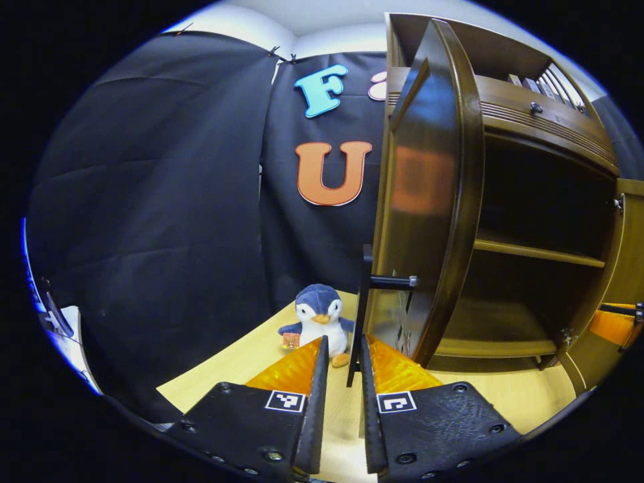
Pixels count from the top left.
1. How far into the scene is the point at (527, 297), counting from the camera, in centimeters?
I'd estimate 46.2 centimeters.
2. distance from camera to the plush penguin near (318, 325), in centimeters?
The depth is 43.5 centimeters.
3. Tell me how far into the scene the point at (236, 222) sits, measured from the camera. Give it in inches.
Its depth is about 30.6 inches.
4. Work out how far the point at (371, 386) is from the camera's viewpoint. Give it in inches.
Looks like 3.0 inches.
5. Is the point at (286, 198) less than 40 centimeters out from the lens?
No.
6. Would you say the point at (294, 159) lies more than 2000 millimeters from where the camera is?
No.
